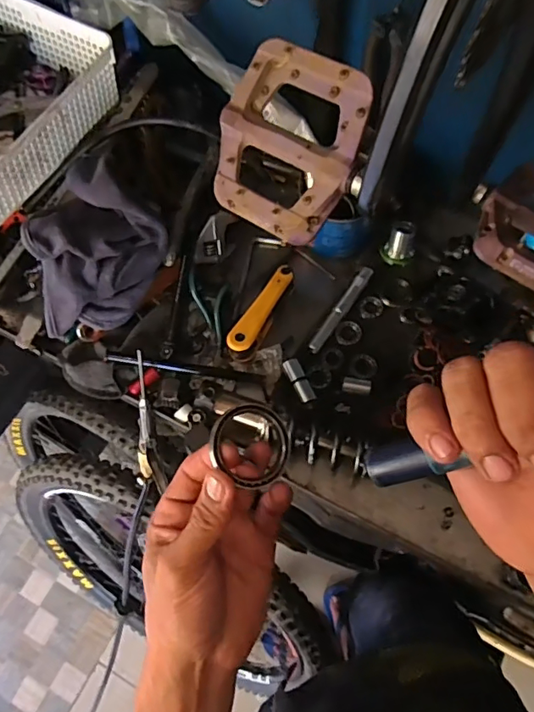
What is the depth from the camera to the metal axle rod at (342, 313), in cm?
64.3
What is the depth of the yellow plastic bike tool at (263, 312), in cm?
62.6
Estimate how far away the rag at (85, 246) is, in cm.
57.7
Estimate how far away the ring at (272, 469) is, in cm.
31.9
